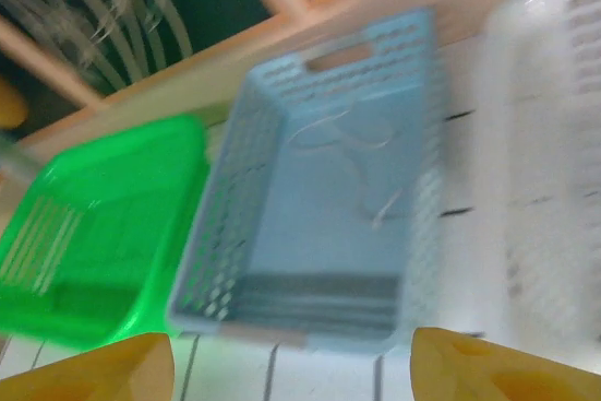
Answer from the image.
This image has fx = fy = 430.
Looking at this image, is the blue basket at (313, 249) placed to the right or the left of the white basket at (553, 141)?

left

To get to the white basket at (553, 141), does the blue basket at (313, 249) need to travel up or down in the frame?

up

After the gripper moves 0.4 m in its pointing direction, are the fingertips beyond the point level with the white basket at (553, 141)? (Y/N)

Y

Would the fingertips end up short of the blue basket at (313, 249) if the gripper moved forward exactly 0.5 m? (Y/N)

N

